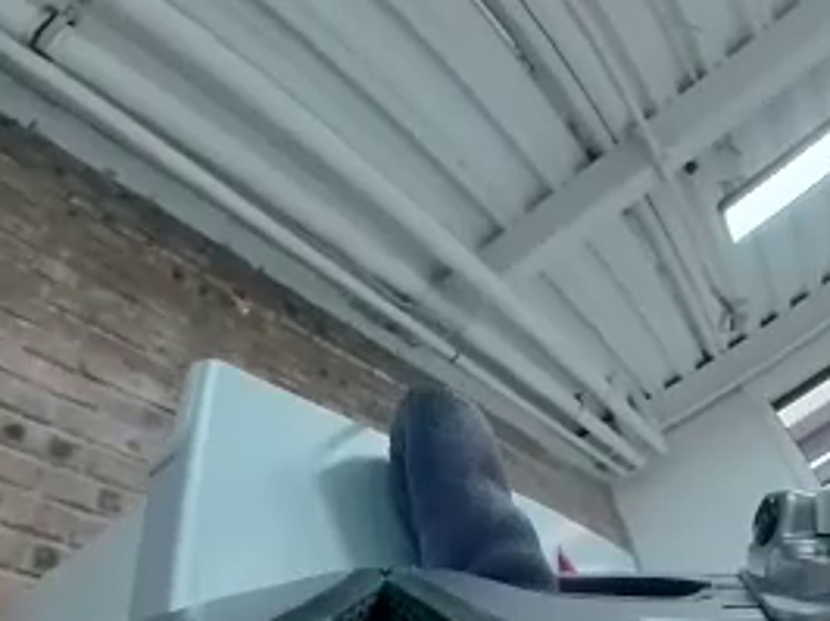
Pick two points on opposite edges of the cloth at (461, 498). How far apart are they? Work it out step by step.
Real size ≈ 4.4 cm
Edges: (404, 525), (506, 479)
Apparent size = √((506 - 404)² + (525 - 479)²) = 112 px
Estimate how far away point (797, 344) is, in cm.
231.0
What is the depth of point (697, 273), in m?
2.047
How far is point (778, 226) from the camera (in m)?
1.911
